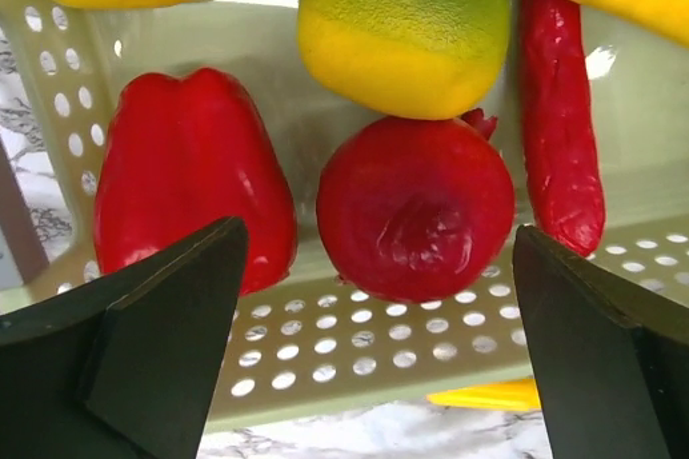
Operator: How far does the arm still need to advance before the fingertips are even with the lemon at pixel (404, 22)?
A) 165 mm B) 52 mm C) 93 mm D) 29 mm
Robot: B)
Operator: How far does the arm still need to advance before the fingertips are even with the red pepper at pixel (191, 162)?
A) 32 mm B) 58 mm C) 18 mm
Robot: A)
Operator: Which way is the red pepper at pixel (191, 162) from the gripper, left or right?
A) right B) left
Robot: B)
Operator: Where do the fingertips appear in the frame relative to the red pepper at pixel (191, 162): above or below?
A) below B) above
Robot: A)
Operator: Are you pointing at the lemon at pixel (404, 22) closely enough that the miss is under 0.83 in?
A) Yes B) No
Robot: B)
